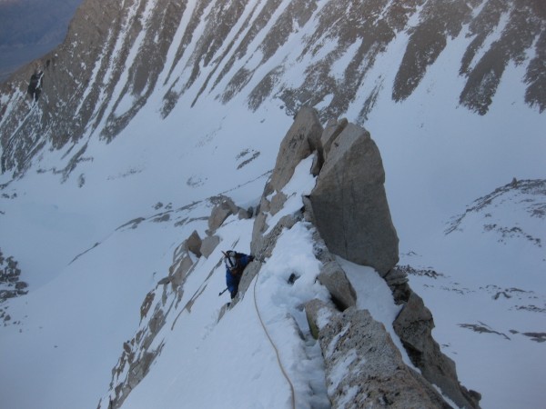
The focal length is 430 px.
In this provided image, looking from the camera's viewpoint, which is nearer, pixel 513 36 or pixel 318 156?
pixel 318 156

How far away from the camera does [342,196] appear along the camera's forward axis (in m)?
10.2

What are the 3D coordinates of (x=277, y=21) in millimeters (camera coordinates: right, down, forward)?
(720, -32252, 76000)

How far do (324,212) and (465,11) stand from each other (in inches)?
2001

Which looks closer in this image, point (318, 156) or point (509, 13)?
point (318, 156)

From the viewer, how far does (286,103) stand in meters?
60.0

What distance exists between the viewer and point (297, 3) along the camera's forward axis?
2933 inches

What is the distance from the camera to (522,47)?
142ft

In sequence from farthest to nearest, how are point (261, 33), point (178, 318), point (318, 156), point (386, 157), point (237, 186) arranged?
point (261, 33) → point (237, 186) → point (386, 157) → point (178, 318) → point (318, 156)

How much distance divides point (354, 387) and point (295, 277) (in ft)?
12.1

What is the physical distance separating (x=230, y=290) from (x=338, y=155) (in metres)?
4.46

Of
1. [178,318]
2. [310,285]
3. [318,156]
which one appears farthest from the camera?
[178,318]

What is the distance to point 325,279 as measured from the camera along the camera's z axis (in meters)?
7.49

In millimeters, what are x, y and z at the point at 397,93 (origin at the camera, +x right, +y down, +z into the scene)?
(13934, -12505, 48469)

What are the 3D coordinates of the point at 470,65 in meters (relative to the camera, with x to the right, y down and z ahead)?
(20.77, -14.63, 45.56)

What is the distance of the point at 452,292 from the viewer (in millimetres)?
20188

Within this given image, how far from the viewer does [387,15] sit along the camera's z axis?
5778cm

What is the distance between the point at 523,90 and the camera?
132 ft

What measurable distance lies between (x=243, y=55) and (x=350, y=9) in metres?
21.7

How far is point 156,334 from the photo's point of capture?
19828mm

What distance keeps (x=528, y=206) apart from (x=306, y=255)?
2208cm

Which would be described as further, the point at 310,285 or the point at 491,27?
the point at 491,27

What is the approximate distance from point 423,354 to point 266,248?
14.8ft
